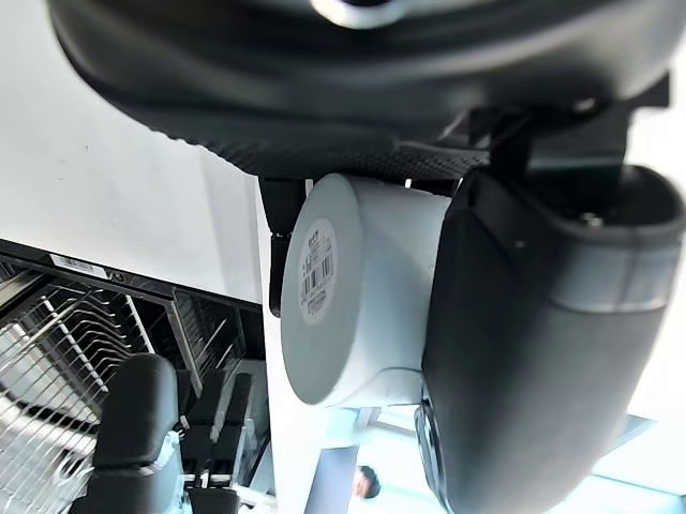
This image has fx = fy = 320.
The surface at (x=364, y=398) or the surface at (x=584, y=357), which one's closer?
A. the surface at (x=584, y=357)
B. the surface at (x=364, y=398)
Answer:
A.
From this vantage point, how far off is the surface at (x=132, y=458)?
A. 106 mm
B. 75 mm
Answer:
A.
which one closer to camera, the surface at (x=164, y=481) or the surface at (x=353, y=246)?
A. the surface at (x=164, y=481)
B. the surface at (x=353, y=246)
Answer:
B.
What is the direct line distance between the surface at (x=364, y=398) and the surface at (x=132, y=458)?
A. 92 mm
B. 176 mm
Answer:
A.
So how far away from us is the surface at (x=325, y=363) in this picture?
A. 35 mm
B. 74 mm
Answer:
B.
